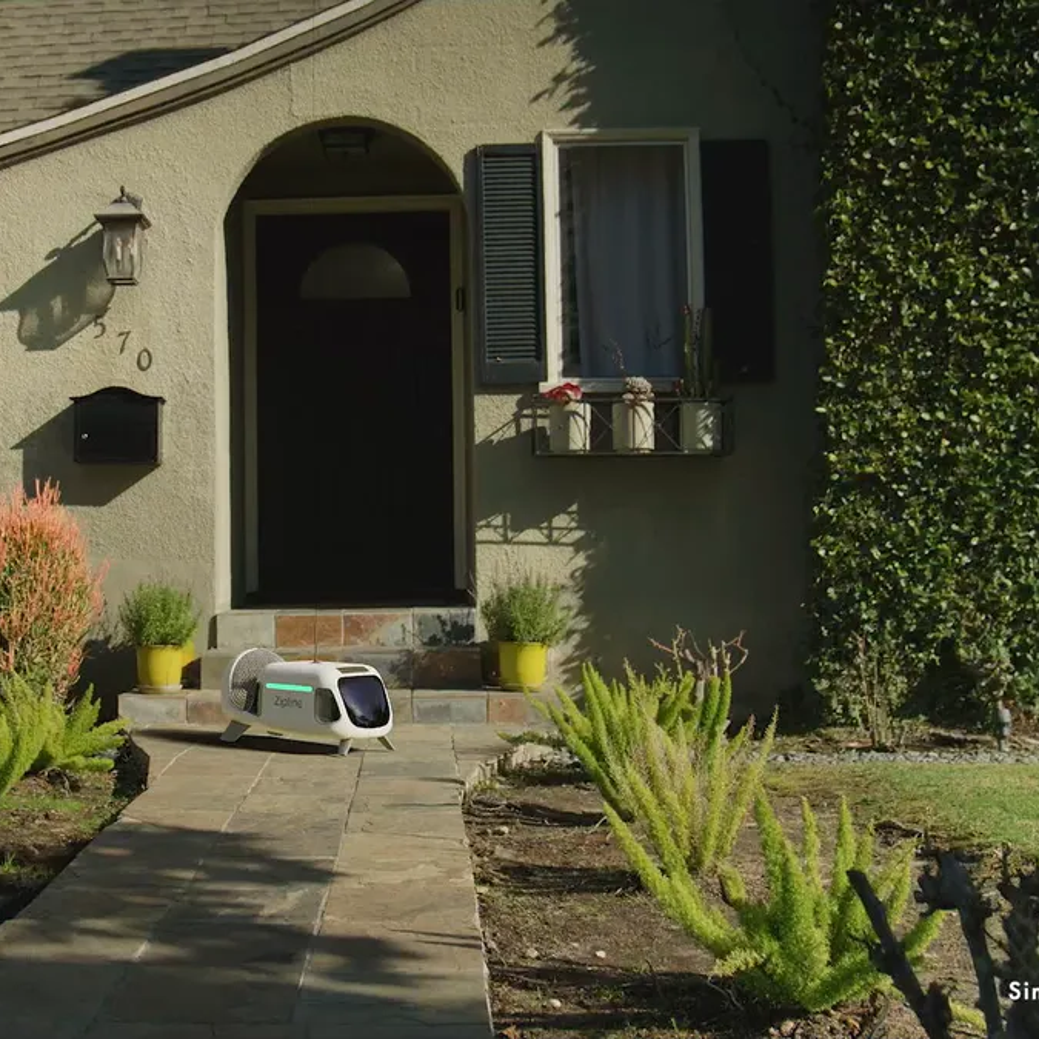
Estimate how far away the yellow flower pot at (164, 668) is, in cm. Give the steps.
Edges: (136, 656), (193, 656)
Actual span ≈ 31.1 cm
Span in the image = 193 − 136 = 57 px
Focal length ≈ 1470 px
Distance = focal length × actual span ÷ span in the image = 1470 × 31.1 ÷ 57 = 802.1 cm
